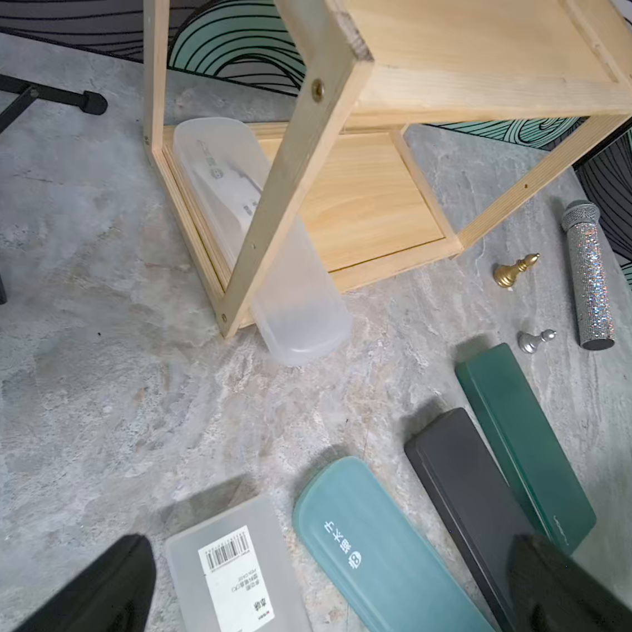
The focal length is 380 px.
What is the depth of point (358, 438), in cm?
33.2
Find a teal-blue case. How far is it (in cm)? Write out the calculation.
Position in the image: (384, 566)
Opposite edges: (357, 613), (436, 553)
Span in pixels = √((436 - 357)² + (613 - 553)²) = 99 px
Physical span ≈ 7.7 cm
Distance = focal length × physical span / span in pixels = 380 × 7.7 / 99 = 29.6 cm
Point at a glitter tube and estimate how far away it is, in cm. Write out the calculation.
Position in the image: (581, 216)
Opposite edges: (578, 200), (597, 349)
Span in pixels = √((597 - 578)² + (349 - 200)²) = 150 px
Physical span ≈ 22.6 cm
Distance = focal length × physical span / span in pixels = 380 × 22.6 / 150 = 57.3 cm
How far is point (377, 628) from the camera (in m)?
0.272
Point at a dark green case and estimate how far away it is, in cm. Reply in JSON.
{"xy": [536, 469], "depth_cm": 37.5}
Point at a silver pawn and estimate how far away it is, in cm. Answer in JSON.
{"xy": [529, 341], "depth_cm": 46.3}
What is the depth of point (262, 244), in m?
0.200
